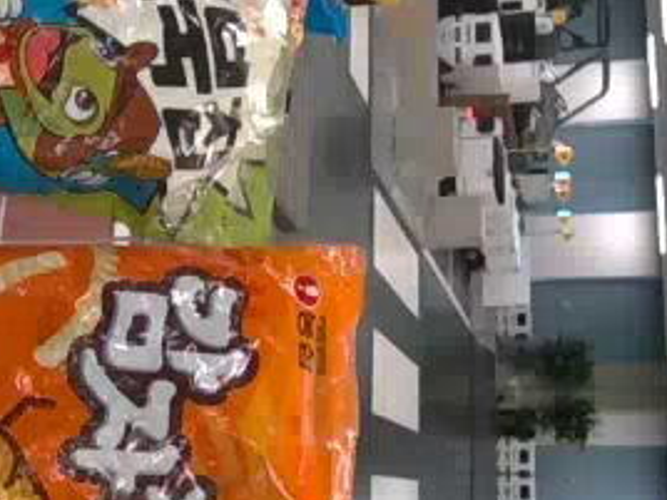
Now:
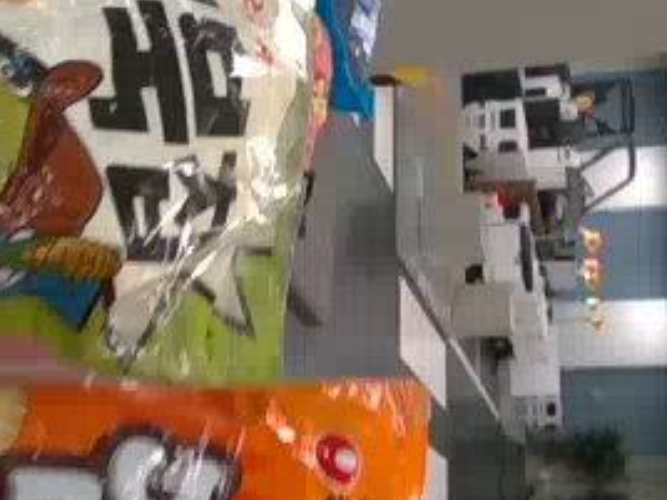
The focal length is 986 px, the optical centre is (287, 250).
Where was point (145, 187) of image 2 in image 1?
[185, 122]
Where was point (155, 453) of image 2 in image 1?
[198, 283]
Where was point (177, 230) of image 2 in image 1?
[205, 149]
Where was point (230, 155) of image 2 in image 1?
[237, 100]
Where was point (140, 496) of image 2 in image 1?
[190, 306]
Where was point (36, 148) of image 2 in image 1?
[120, 98]
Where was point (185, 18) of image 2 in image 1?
[208, 9]
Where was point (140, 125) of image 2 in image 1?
[182, 82]
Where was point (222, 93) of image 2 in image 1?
[232, 58]
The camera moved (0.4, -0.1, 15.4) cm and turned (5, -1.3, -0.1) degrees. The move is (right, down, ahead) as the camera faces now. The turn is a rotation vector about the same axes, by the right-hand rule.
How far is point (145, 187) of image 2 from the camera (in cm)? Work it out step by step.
In image 1: (185, 122)
Lens distortion: small
Without the rotation = (185, 122) rotated by (-5, 1.3, 0.1) degrees = (208, 209)
Disparity in x = 208 - 145 = 63 px
Pixels from centre = 208 - 287 = -79 px
Depth = (focal length * move right - pixels from centre * move ahead) / disparity = (986 * 0.4 - (-79) * 15.4) / 63 = (394.4 - (-1216.6)) / 63 = 1611 / 63 = 25.6 cm
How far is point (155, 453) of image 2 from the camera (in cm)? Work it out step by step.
In image 1: (198, 283)
Lens distortion: small
Without the rotation = (198, 283) rotated by (-5, 1.3, 0.1) degrees = (220, 369)
Disparity in y = 369 - 453 = -84 px
Pixels from centre = 369 - 250 = 119 px
Depth = (focal length * move down - pixels from centre * move ahead) / disparity = (986 * (-0.1) - 119 * 15.4) / (-84) = (-98.6 - 1832.6) / (-84) = -1931.2 / (-84) = 23.0 cm
